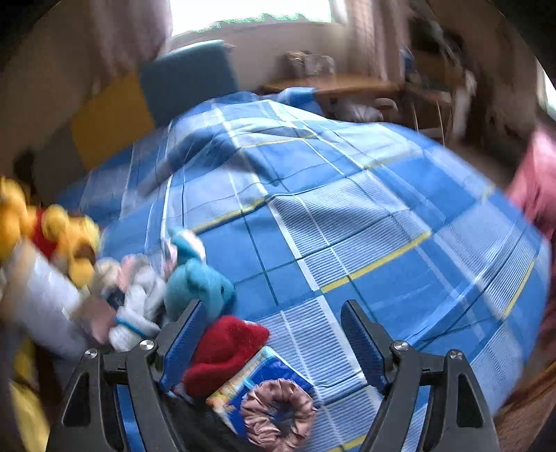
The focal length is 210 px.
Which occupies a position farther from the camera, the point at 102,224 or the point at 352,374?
the point at 102,224

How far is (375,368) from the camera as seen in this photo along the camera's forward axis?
0.220ft

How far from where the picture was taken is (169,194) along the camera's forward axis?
0.386 meters

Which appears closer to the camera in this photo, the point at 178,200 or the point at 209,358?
the point at 209,358

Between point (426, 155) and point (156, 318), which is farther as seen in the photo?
point (426, 155)

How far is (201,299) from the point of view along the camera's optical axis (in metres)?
0.168

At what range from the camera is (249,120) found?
1.483 feet

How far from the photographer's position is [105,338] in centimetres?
18.2

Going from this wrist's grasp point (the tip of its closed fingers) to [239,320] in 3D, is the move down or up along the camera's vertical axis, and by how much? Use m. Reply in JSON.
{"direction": "down", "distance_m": 0.028}

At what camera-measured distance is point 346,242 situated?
0.791ft

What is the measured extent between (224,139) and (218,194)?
149 millimetres

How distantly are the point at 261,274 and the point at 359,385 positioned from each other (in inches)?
6.09

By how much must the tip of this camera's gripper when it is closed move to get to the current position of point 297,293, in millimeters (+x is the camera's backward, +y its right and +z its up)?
(-84, 24, -16)

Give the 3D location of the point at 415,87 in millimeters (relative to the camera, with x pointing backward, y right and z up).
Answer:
(-864, 922, 1004)

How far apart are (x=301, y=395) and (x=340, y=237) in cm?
18.0

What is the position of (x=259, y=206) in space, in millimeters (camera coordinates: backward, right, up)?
(-302, -20, 52)

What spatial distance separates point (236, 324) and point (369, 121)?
0.956m

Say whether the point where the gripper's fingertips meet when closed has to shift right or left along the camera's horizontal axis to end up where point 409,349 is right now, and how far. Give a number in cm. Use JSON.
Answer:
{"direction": "right", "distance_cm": 5.3}

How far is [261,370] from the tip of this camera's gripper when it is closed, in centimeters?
6.7

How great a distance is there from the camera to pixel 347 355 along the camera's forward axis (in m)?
0.162

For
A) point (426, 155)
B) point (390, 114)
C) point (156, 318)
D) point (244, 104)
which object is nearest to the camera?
point (156, 318)

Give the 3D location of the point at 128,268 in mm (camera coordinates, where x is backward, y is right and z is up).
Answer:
(-225, -184, -33)

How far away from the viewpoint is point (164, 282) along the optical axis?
25.0cm

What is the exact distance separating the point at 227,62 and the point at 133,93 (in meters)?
0.402

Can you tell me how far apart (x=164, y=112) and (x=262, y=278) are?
0.813 metres

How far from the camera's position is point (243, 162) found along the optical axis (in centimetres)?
37.4

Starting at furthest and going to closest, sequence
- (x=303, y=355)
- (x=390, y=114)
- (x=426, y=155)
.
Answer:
1. (x=390, y=114)
2. (x=426, y=155)
3. (x=303, y=355)
